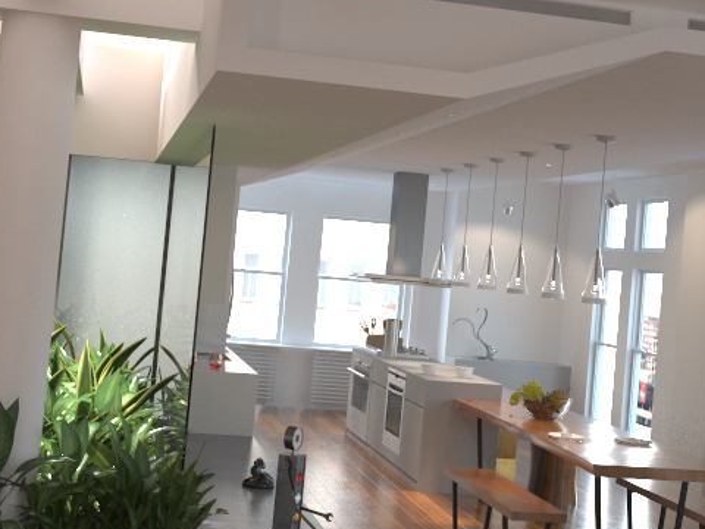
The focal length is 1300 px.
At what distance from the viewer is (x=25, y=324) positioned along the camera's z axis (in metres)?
5.41

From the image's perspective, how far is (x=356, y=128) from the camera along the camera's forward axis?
5921mm

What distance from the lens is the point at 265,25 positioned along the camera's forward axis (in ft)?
14.9

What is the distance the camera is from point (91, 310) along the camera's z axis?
9727mm

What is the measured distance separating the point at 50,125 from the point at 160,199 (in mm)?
4392

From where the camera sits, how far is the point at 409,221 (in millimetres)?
11990

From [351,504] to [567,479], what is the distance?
5.73 feet

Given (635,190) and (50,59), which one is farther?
(635,190)

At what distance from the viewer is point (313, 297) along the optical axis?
47.7 ft

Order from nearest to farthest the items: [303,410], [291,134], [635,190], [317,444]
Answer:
[291,134], [317,444], [635,190], [303,410]

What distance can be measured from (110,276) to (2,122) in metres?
4.41

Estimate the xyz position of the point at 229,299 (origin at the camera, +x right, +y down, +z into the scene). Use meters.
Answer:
(-1.10, 0.31, 11.76)

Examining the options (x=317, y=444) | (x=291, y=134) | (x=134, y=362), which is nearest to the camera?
(x=291, y=134)

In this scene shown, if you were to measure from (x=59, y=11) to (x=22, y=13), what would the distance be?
15cm

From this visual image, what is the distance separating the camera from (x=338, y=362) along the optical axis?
47.9 feet

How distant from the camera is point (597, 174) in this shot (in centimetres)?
1253

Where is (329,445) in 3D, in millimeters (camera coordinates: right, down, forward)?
(-202, 1619, 11770)

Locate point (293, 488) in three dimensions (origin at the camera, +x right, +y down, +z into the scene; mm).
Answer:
(-253, 954, 5625)

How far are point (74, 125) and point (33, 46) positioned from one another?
4274mm

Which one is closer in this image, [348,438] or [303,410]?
[348,438]

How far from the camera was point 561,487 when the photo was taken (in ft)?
31.9

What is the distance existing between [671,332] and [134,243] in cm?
496

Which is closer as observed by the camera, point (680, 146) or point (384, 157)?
point (680, 146)
